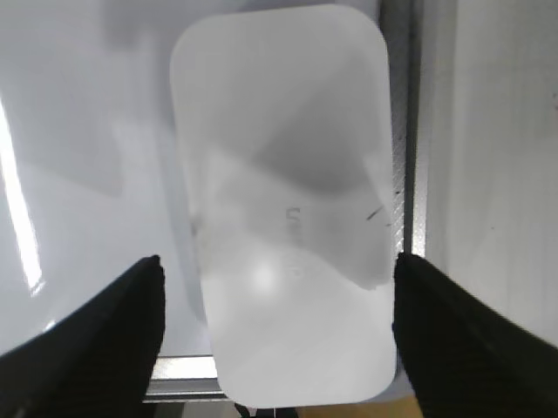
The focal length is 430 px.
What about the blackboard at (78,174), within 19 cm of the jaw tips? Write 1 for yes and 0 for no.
1
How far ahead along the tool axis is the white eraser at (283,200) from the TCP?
1.3 cm
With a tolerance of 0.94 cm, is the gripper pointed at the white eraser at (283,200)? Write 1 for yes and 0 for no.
0
